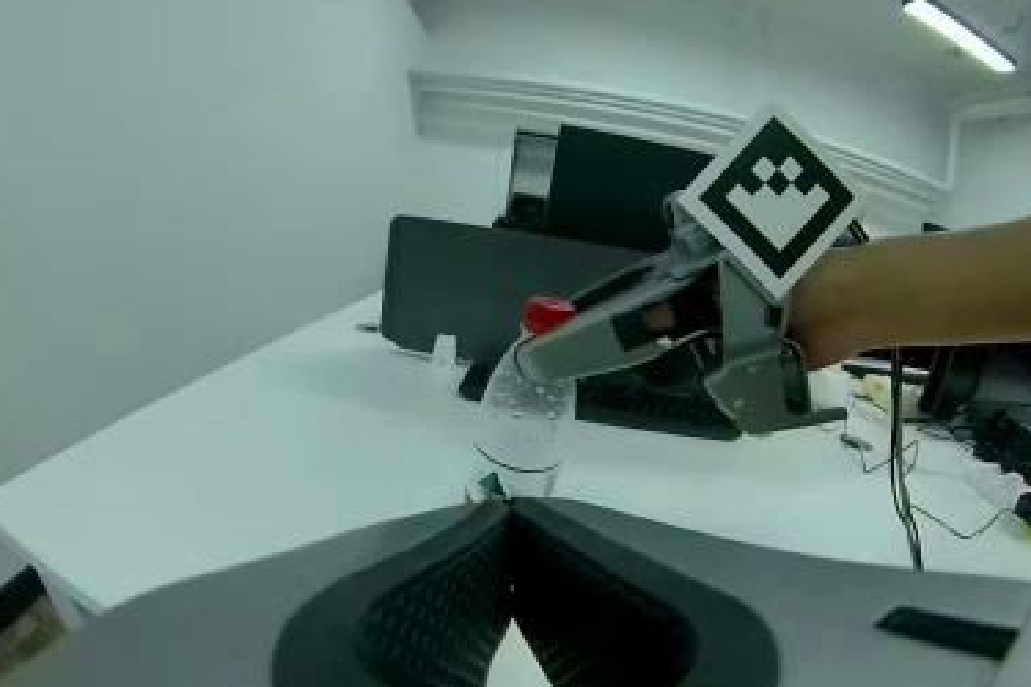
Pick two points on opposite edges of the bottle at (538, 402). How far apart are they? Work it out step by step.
Real size ≈ 5.5 cm
Endpoints: (486, 394), (572, 408)
Apparent size = √((572 − 486)² + (408 − 394)²) = 87 px
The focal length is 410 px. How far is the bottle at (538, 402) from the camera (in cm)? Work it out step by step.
Depth = focal length × real size / apparent size = 410 × 5.5 / 87 = 25.9 cm
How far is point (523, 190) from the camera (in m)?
3.513
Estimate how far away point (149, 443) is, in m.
0.354
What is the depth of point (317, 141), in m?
1.863
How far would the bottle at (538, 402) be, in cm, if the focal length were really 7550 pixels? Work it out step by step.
Depth = focal length × real size / apparent size = 7550 × 5.5 / 87 = 477.3 cm
